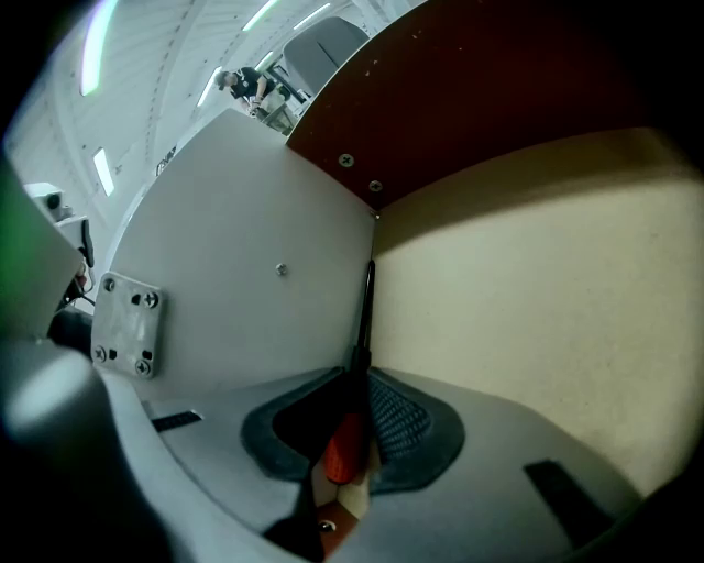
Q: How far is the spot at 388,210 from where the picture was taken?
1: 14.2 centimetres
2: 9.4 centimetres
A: 1
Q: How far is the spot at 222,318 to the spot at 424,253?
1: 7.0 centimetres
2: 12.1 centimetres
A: 2
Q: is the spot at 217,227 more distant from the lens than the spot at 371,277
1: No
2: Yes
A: 1
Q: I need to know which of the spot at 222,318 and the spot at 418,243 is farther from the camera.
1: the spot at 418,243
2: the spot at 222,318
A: 1
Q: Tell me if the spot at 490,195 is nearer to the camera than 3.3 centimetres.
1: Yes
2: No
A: 2
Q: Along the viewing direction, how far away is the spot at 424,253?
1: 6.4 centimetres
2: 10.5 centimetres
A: 2
